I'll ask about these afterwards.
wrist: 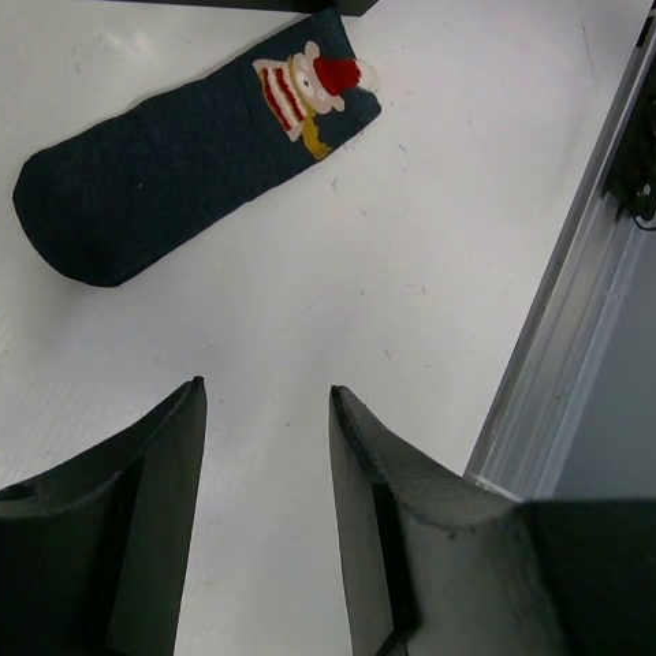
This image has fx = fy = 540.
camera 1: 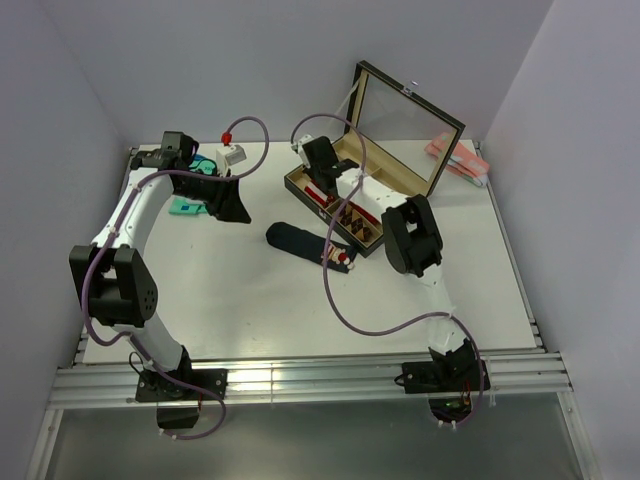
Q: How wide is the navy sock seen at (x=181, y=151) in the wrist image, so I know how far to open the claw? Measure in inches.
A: Just about 3.1 inches.
